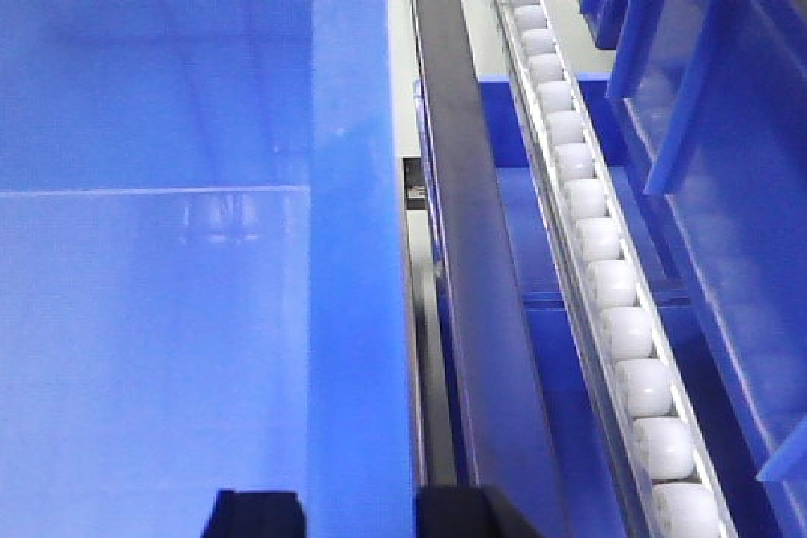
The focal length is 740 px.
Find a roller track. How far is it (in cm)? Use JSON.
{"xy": [628, 376], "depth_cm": 40.7}
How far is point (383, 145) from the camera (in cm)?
15.8
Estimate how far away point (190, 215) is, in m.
0.308
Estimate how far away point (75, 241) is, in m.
0.295
